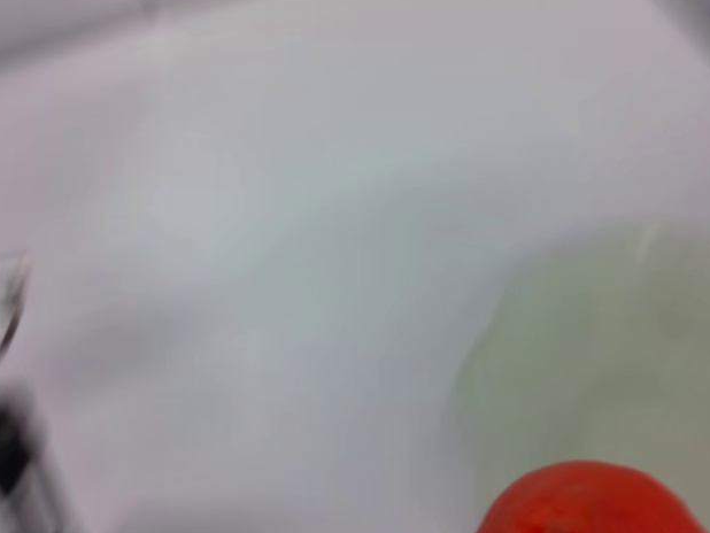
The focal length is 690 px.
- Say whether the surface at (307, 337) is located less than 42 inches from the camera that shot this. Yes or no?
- Yes
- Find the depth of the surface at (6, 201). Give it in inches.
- 21.3 inches
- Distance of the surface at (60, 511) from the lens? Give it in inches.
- 15.4 inches
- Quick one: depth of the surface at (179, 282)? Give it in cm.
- 48.2 centimeters
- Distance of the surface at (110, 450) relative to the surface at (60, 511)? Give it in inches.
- 1.6 inches
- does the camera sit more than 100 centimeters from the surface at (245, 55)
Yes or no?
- No
